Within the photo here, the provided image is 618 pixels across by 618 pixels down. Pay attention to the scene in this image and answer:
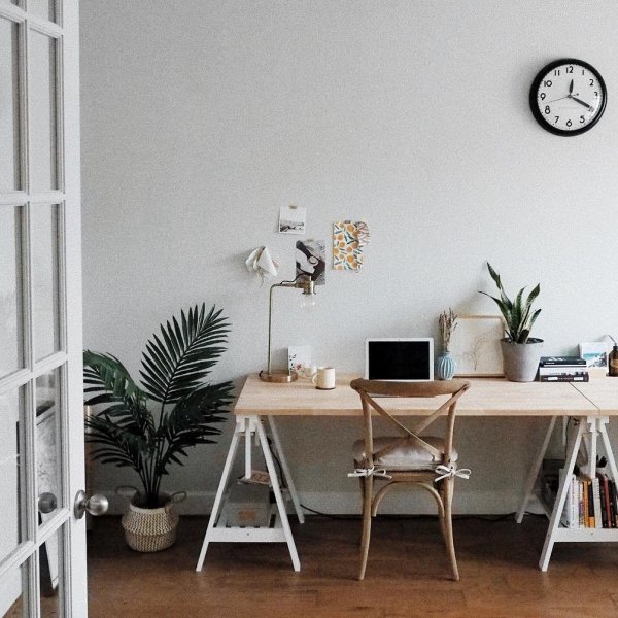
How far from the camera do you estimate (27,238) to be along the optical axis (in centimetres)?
148

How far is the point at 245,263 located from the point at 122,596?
1.49 meters

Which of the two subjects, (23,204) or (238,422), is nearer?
(23,204)

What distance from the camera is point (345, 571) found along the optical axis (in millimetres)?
3467

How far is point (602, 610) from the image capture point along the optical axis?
10.3 feet

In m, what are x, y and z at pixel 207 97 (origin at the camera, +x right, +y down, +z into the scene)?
(-0.44, -0.93, 3.82)

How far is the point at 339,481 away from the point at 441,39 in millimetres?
2029

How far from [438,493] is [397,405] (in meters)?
0.38

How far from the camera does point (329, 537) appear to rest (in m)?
3.81

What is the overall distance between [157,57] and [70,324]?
2.42 m

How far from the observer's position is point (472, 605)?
3166 mm

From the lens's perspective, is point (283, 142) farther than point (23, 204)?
Yes

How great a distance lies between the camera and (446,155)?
3.86 m

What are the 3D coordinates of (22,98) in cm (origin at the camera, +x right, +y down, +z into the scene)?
(-48, -35, 147)

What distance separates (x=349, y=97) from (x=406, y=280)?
2.77 ft

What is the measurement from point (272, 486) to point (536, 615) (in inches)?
42.6

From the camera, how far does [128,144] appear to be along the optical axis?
3854 mm

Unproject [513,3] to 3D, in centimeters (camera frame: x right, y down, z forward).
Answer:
(88, -132, 378)

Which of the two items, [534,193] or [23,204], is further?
[534,193]

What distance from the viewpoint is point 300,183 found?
12.7ft

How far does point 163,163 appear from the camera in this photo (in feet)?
12.7
